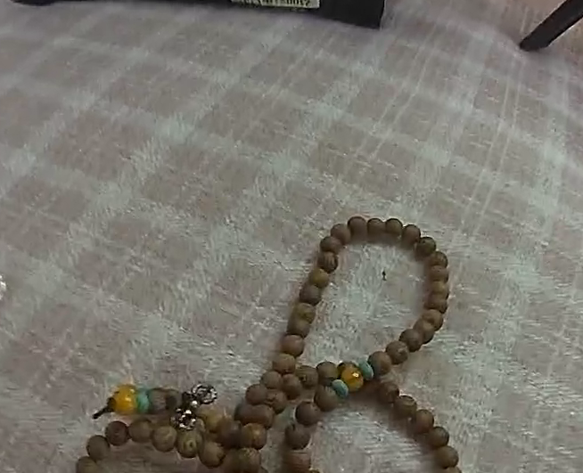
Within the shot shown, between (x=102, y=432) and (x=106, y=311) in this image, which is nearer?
(x=102, y=432)

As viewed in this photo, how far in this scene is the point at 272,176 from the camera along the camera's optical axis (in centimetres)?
20.2

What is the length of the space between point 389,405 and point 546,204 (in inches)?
4.59

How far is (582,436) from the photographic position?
0.147 m

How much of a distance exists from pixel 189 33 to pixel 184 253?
141 mm

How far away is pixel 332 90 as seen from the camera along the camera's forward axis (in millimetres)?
240

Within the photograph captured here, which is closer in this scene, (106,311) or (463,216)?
(106,311)

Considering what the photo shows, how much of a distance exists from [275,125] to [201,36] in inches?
3.13

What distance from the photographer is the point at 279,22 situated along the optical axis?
0.276 metres

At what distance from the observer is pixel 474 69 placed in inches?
10.53

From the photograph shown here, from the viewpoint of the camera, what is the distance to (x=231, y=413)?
0.144 m

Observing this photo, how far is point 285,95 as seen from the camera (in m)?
0.234

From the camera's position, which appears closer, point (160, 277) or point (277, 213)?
point (160, 277)

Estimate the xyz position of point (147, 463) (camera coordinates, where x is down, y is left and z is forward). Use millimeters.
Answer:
(60, 38, 133)

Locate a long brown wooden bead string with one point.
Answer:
(314, 454)

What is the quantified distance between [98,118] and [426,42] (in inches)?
6.74

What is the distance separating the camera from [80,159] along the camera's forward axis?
0.203 metres

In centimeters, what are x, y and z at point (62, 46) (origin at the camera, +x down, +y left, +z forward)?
(-10.4, 11.4, 25.6)
